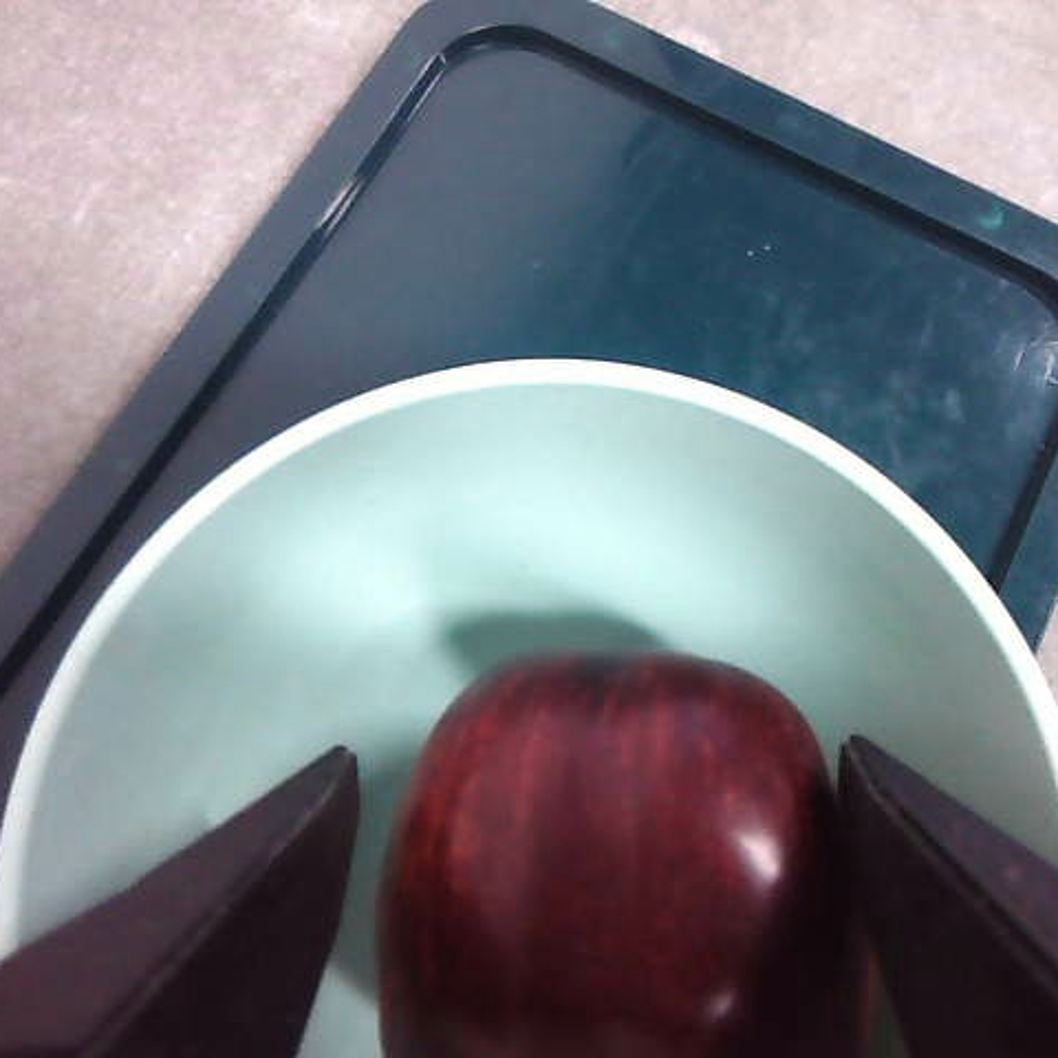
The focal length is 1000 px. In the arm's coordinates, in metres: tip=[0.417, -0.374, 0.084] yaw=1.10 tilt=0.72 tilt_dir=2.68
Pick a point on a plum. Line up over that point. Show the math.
Plum: pixel (618, 849)
Spot straight below the gripper: (611, 770)
Error right in the image ≈ 0.001 m
Error up in the image ≈ -0.011 m
Image right, in the arm's axes = (cos(yaw), sin(yaw)) = (cos(1.10), sin(1.10)) = (0.454, 0.891)
Image up, in the arm's axes = (-sin(yaw), cos(yaw)) = (-0.891, 0.454)
Move = error right × image right + error up × image up = 0.001 × (0.454, 0.891) + (-0.011) × (-0.891, 0.454) = (0.010, -0.004) m
New position = tip + move = (0.417, -0.374) + (0.010, -0.004) = (0.427, -0.378) m
Length of the move = √(0.010² + (-0.004)²) = 0.011 m
Lined up before the move (within 0.02 m)? 0.011 < 0.02, so yes
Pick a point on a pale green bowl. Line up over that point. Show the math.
Pale green bowl: pixel (545, 508)
Spot straight below the gripper: (611, 770)
Error right in the image ≈ -0.011 m
Error up in the image ≈ 0.044 m
Image right, in the arm's axes = (cos(yaw), sin(yaw)) = (cos(1.10), sin(1.10)) = (0.454, 0.891)
Image up, in the arm's axes = (-sin(yaw), cos(yaw)) = (-0.891, 0.454)
Move = error right × image right + error up × image up = -0.011 × (0.454, 0.891) + 0.044 × (-0.891, 0.454) = (-0.044, 0.010) m
New position = tip + move = (0.417, -0.374) + (-0.044, 0.010) = (0.373, -0.364) m
Length of the move = √((-0.044)² + 0.010²) = 0.045 m
Lined up before the move (within 0.02 m)? 0.045 ≥ 0.02, so no
